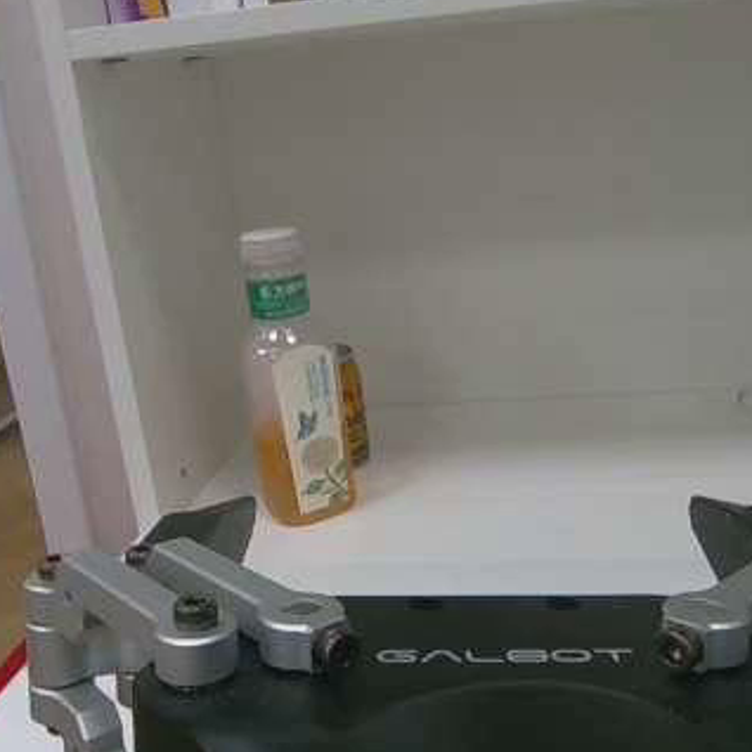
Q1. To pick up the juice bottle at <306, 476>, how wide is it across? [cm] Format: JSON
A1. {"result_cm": 6.0}

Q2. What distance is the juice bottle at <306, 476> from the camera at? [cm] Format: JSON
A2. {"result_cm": 63.7}

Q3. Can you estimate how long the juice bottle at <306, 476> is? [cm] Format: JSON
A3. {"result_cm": 20.2}

